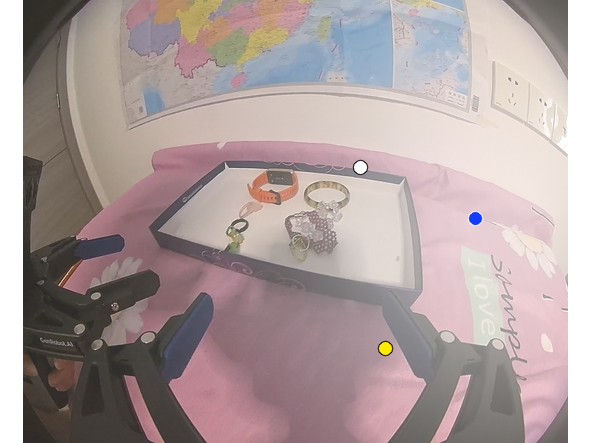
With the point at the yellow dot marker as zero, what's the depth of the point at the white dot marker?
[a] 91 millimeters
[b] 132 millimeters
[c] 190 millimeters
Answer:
[c] 190 millimeters
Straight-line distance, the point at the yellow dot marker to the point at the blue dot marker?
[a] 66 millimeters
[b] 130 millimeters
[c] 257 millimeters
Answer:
[c] 257 millimeters
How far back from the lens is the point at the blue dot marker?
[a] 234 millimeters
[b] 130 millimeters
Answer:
[a] 234 millimeters
